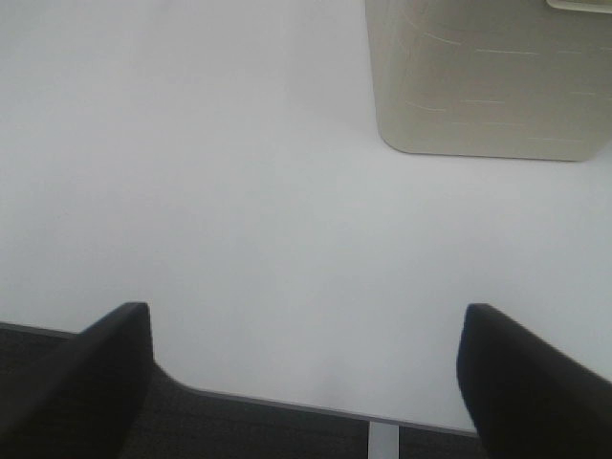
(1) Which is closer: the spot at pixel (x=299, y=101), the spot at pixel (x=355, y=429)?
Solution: The spot at pixel (x=355, y=429).
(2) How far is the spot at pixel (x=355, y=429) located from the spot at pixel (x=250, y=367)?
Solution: 3.3 in.
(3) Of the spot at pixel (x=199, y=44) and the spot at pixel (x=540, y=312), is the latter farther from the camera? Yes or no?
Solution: No.
